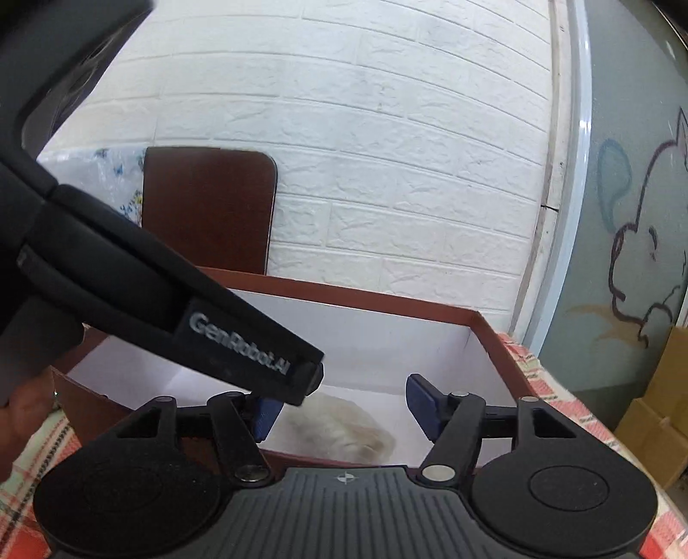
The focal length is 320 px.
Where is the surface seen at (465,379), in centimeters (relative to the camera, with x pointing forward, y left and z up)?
(26.4, -10.1, -7.0)

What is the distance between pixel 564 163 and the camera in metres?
0.473

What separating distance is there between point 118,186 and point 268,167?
0.234 meters

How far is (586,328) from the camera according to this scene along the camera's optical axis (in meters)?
0.625

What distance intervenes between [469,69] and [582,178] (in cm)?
30.5

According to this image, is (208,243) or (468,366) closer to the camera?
(468,366)

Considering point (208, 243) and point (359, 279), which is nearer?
point (208, 243)

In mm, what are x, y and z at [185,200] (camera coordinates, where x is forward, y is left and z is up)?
(380, 230, 139)

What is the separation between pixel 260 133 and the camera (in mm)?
383

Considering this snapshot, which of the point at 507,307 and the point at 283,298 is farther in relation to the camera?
the point at 507,307

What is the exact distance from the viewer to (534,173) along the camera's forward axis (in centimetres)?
47.9

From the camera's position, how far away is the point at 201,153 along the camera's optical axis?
366 mm

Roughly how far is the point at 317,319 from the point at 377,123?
0.317 metres

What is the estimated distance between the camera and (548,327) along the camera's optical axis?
577 millimetres

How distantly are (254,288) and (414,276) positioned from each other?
0.307 m

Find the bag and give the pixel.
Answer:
(344, 430)

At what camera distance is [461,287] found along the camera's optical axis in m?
0.531

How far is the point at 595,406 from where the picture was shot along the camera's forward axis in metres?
0.737
